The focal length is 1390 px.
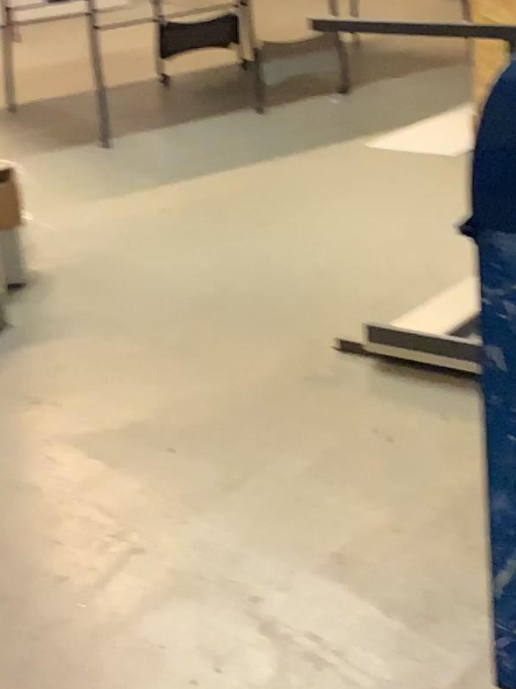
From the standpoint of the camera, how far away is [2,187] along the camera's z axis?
4358 mm

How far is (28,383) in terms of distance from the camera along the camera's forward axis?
3961 mm

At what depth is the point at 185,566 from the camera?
116 inches

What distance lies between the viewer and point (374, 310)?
4.16 metres

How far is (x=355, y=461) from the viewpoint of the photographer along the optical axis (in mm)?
3302

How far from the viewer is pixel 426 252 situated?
4.50 metres

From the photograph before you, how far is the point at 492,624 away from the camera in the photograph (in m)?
2.40

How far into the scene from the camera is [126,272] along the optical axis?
15.7 ft

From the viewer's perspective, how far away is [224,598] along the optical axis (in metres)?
2.81
